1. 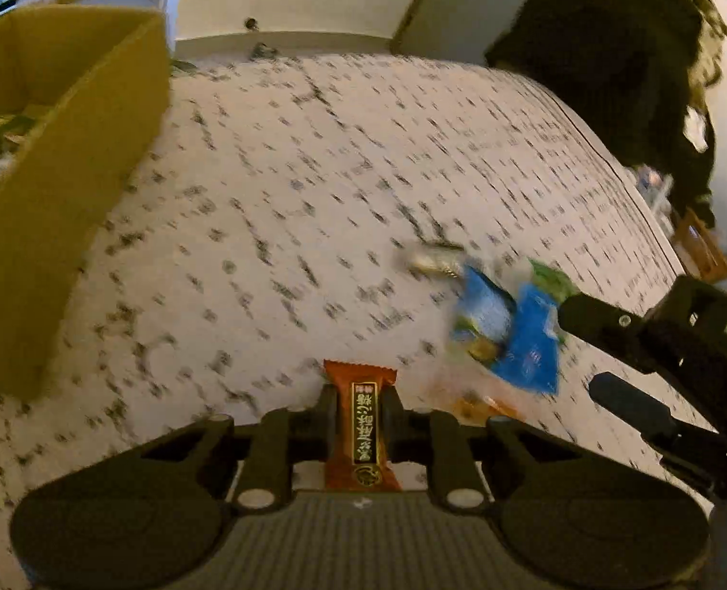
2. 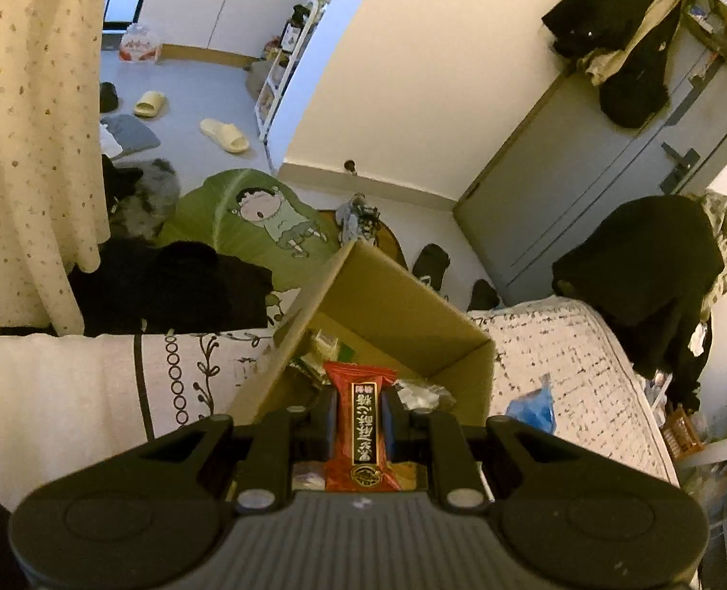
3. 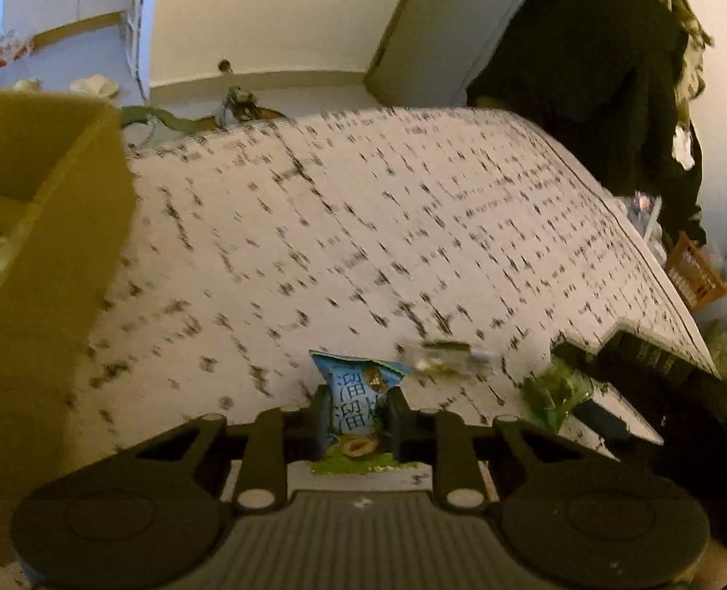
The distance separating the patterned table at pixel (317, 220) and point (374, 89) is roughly 1401 mm.
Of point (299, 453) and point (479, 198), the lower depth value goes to point (299, 453).
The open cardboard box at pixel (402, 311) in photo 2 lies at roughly 305 mm from the camera.
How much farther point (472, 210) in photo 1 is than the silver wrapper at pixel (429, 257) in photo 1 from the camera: 46 mm.
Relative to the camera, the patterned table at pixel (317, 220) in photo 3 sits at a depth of 235 mm.
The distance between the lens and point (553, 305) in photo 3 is 268 mm.
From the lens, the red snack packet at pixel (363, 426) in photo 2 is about 123 mm away.
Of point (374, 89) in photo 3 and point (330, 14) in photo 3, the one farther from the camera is point (374, 89) in photo 3.
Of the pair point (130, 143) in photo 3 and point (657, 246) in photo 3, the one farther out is point (130, 143) in photo 3.
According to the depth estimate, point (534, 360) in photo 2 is 472 mm from the camera.
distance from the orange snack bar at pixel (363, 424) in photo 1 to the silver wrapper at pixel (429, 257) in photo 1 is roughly 118 mm
